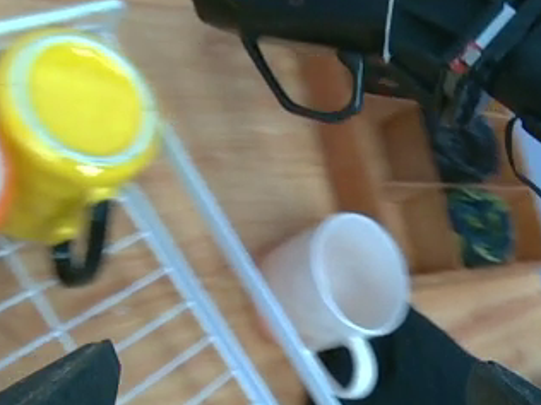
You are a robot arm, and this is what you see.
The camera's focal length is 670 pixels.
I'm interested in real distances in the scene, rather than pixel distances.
Measure the straight-line distance from pixel (x=452, y=94) to pixel (x=65, y=161). Don't use digits.
twenty-one centimetres
What's the depth to pixel (x=531, y=70)? Don't use digits.
thirty-seven centimetres
Give me the depth of pixel (x=62, y=200). Don't use digits.
thirty-three centimetres
For this image, determine the depth of pixel (x=65, y=161). Don't use digits.
thirty-one centimetres
Where along the depth axis is pixel (x=26, y=117), counting from the camera? Don't use digits.
thirty-one centimetres
